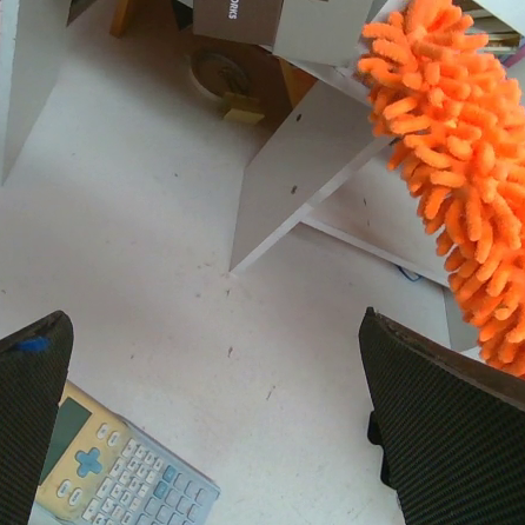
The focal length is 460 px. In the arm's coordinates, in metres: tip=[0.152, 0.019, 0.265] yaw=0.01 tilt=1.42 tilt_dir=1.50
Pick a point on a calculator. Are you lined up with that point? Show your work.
Calculator: pixel (114, 484)
Spot straight below the gripper: (73, 438)
Gap right in the picture: about 0.034 m
Gap up in the picture: about -0.030 m
Picture right, in the arm's axes = (cos(yaw), sin(yaw)) = (cos(0.01), sin(0.01)) = (1.000, 0.010)
Picture up, in the arm's axes = (-sin(yaw), cos(yaw)) = (-0.010, 1.000)
Move = gap right * picture right + gap up * picture up = 0.034 * (1.000, 0.010) + (-0.030) * (-0.010, 1.000) = (0.034, -0.030) m
Goal = tip + move = (0.152, 0.019) + (0.034, -0.030) = (0.186, -0.011) m
Distance to move = sqrt(0.034^2 + (-0.030)^2) = 0.045 m
Lined up (within 0.02 m)? 0.045 >= 0.02, so no
